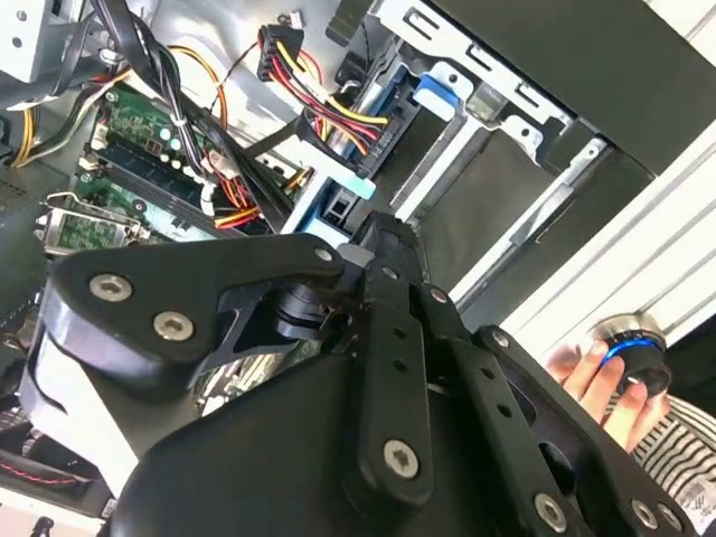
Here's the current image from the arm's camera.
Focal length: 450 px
Camera-wise, the blue-ringed knob @ x=632, y=352 or point x=444, y=124, which is closer?
Point x=444, y=124
Give an estimate of the distance between the blue-ringed knob @ x=632, y=352 and point x=369, y=206. No need to be exact.
About 325 millimetres
distance camera point x=465, y=231
No need to be exact.
About 280 millimetres
what is distance between point x=66, y=332 and point x=465, y=231
No need to be exact.
About 244 millimetres
what is the distance from camera to point x=103, y=159 minus the distance to point x=66, y=332
No need to be exact.
About 237 millimetres
distance from camera to point x=369, y=206? No need to be exact.
About 199 millimetres
From the camera, how far is point x=514, y=294? No need to be exact.
About 195 millimetres
